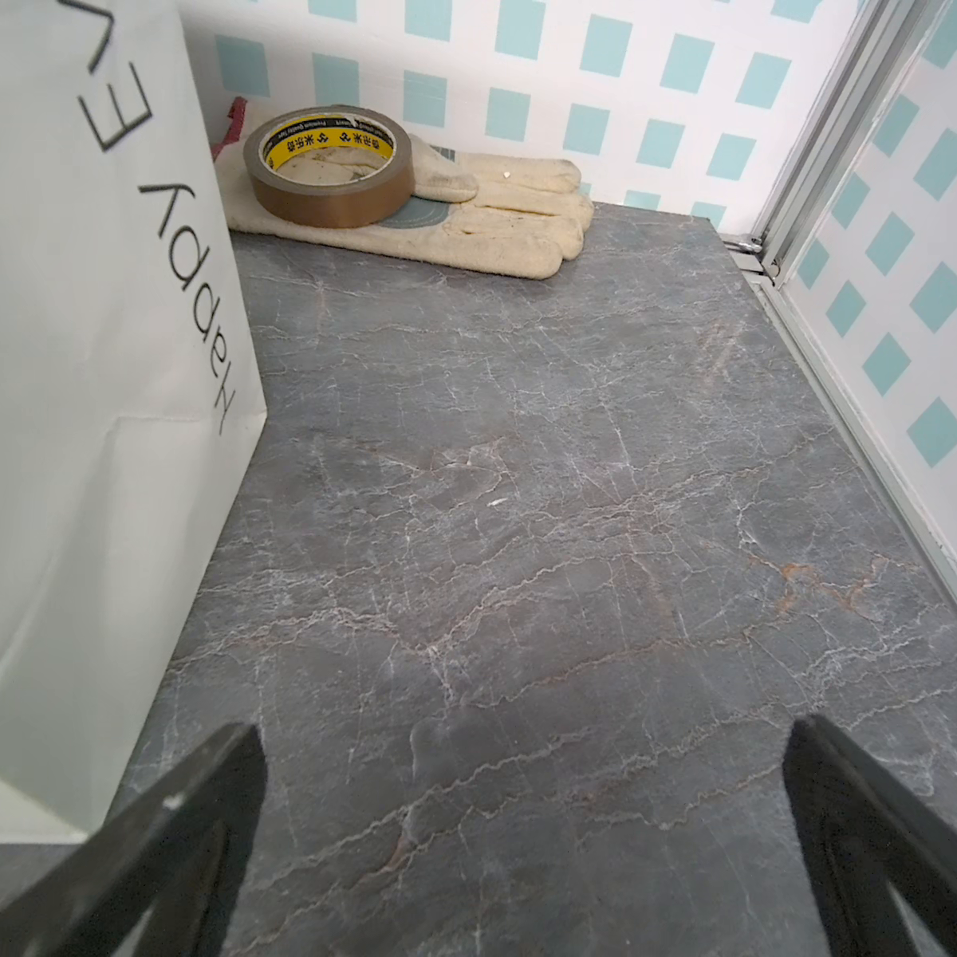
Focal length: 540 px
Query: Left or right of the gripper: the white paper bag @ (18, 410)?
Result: Left.
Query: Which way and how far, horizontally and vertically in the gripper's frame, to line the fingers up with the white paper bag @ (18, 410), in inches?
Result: Left: 3.6 inches, then up: 2.1 inches.
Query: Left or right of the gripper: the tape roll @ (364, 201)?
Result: Left.
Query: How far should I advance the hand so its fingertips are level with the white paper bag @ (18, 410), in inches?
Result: Around 1.1 inches.
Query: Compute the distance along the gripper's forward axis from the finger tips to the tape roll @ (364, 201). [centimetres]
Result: Around 28.5 centimetres.
